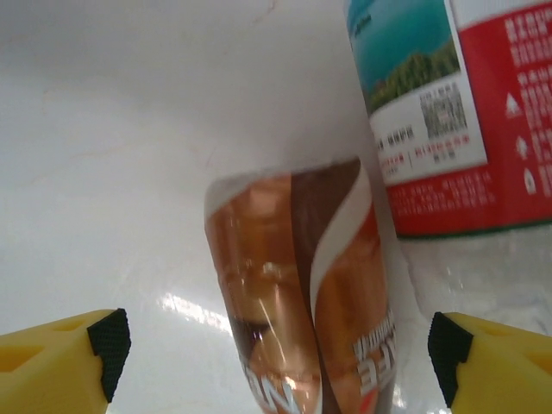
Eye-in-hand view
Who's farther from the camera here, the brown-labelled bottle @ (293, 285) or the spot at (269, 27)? the spot at (269, 27)
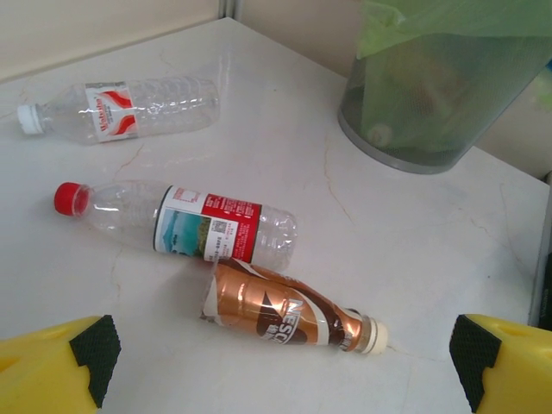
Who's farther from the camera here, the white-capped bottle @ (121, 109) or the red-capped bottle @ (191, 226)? the white-capped bottle
